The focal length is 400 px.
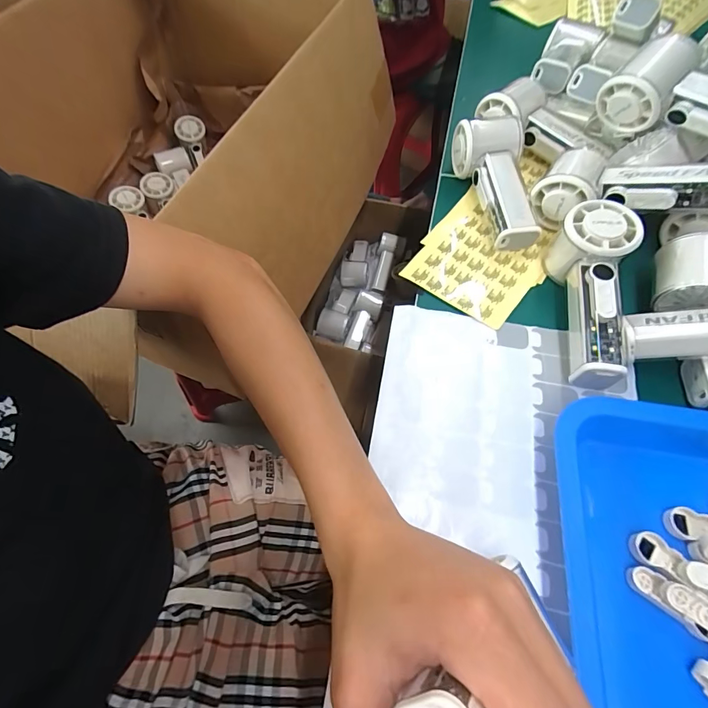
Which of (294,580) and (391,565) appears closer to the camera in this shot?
(391,565)

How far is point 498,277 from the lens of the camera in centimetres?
38.4

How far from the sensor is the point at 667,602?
25.1 centimetres

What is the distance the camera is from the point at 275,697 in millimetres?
379

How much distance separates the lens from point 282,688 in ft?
1.260

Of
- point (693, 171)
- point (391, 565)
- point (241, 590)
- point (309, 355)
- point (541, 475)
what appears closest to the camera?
point (391, 565)

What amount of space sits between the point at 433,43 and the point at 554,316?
35.11 inches

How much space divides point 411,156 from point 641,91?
125.1 cm

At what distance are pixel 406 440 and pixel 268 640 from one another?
27.6 centimetres

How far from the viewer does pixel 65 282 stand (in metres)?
0.222

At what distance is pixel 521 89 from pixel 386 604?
0.522 metres

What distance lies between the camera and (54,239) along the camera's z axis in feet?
0.701

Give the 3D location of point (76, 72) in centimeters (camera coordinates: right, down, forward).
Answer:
(-43.0, -43.5, 56.7)

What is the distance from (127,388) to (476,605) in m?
0.353

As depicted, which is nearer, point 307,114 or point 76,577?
point 76,577

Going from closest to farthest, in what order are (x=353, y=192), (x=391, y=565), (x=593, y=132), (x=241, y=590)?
(x=391, y=565) → (x=241, y=590) → (x=593, y=132) → (x=353, y=192)

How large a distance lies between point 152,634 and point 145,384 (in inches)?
28.21

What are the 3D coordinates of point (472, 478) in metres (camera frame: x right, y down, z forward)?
(0.085, 0.090, 0.300)

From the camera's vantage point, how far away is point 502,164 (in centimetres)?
42.3

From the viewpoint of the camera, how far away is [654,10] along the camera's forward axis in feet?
1.394

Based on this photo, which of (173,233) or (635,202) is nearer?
(173,233)

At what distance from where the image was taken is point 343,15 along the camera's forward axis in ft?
1.574

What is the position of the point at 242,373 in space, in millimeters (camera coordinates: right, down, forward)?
(-78, 13, 270)
